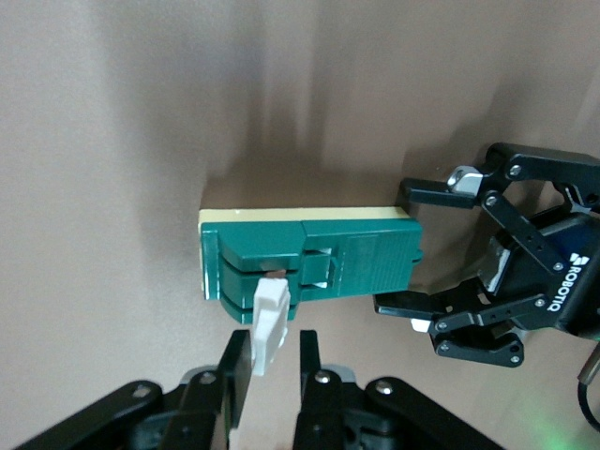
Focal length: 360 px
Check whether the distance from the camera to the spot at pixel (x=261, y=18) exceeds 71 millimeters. yes
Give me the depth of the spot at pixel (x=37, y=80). 153 millimeters
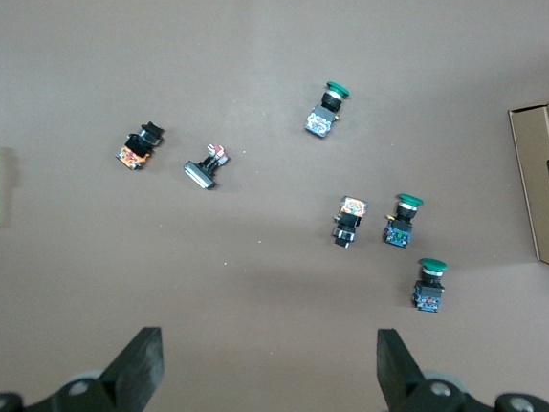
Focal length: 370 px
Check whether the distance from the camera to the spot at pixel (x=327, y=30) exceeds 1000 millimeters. no
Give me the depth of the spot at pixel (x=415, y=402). 99 millimeters
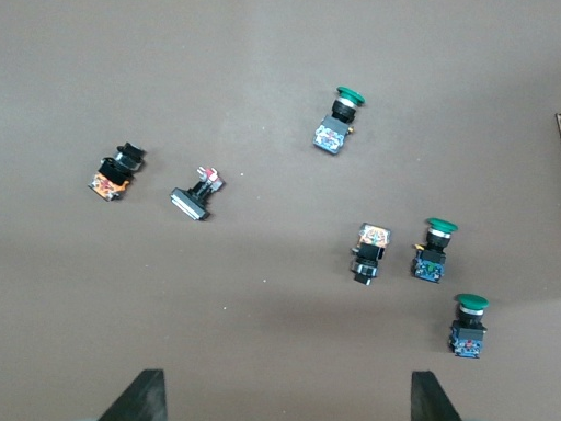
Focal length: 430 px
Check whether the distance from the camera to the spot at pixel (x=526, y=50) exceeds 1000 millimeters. no
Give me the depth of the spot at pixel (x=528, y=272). 538 millimeters
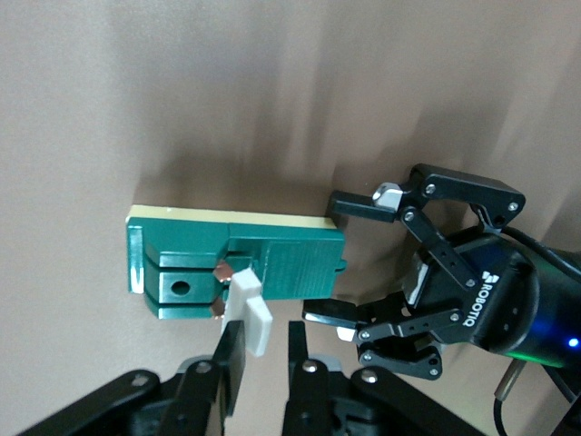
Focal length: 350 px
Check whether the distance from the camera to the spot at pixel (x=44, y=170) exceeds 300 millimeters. no
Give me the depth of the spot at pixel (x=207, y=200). 204 millimeters
